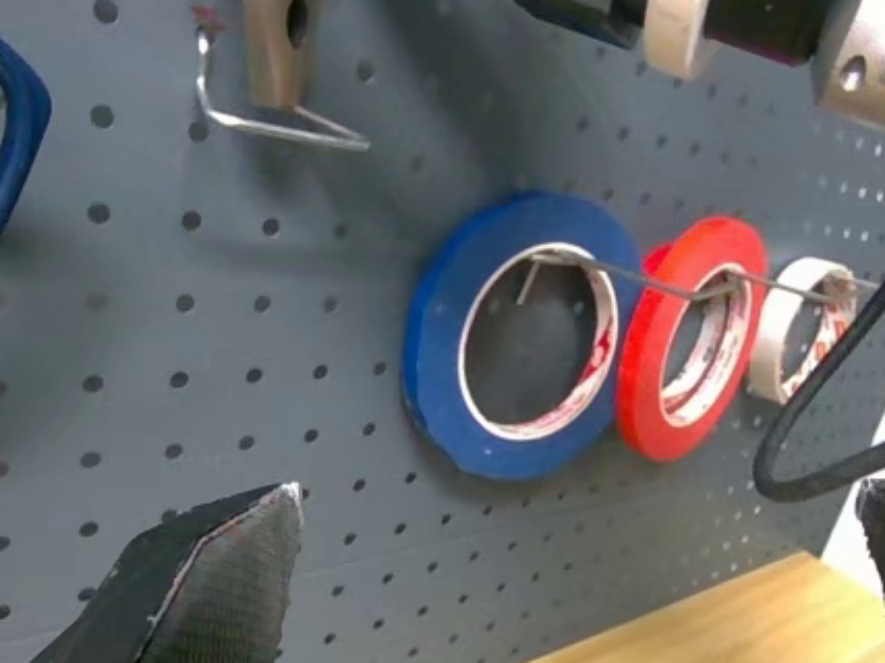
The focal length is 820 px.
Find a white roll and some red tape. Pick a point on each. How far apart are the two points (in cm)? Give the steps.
White roll: pixel (680, 52), depth: about 17.5 cm
Red tape: pixel (670, 417), depth: about 39.4 cm
Gap in the image plane: about 8.3 cm
Depth gap = 39.4 - 17.5 = 21.9 cm
Total distance = sqrt(gap in the image plane^2 + depth gap^2) = sqrt(8.3^2 + 21.9^2) = 23.4 cm
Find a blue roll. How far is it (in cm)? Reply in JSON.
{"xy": [515, 452], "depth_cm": 34.0}
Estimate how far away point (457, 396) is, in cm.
30.6
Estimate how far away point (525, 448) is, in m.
0.343
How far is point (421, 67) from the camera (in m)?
0.247
